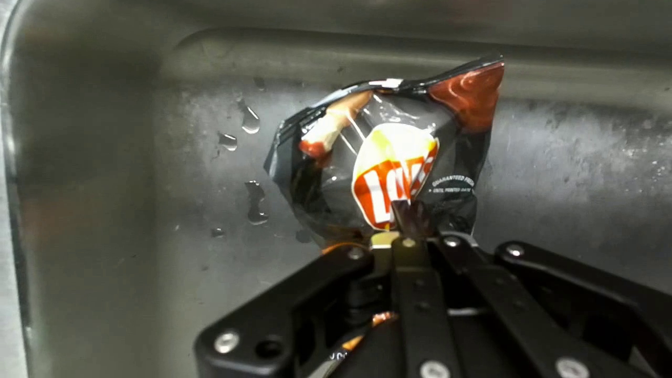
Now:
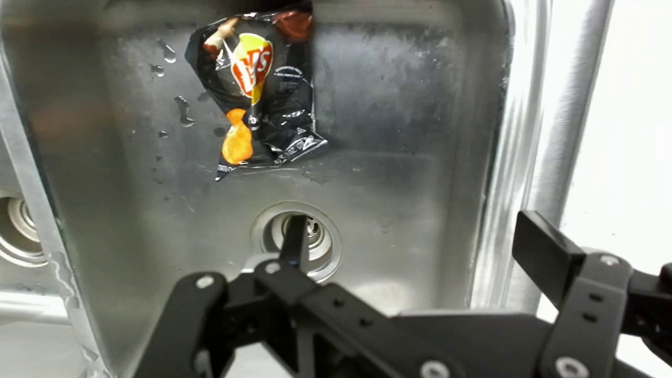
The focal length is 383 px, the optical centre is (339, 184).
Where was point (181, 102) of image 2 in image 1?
[254, 189]
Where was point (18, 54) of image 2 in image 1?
[32, 100]
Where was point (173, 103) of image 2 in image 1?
[242, 190]
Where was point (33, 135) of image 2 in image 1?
[26, 242]
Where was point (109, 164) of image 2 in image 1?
[133, 277]
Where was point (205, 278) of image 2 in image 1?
on the gripper
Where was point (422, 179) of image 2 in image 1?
hidden
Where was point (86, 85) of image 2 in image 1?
[126, 156]
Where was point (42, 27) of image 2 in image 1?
[83, 61]
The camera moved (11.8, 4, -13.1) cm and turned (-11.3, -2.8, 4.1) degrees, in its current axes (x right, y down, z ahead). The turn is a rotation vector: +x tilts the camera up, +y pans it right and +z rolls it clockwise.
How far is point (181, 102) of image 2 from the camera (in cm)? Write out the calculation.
Same point in image 1: (254, 189)
Lens distortion: small
Corrected for the turn = (254, 189) rotated by (11.3, 2.8, -4.1) degrees = (270, 119)
Parallax in x = 270 − 181 = 89 px
Pixels from centre = 270 − 339 = -69 px
Depth = (focal length × move right − pixels from centre × move ahead) ÷ parallax = (383 × 11.8 − (-69) × (-13.1)) ÷ 89 = (4519.4 − 903.9) ÷ 89 = 3615.5 ÷ 89 = 40.6 cm
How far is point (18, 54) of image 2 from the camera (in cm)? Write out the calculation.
Same point in image 1: (32, 100)
Lens distortion: small
Corrected for the turn = (32, 100) rotated by (11.3, 2.8, -4.1) degrees = (37, 44)
Parallax in x = 37 − 18 = 19 px
Pixels from centre = 37 − 339 = -302 px
Depth = (focal length × move right − pixels from centre × move ahead) ÷ parallax = (383 × 11.8 − (-302) × (-13.1)) ÷ 19 = (4519.4 − 3956.2) ÷ 19 = 563.2 ÷ 19 = 29.6 cm
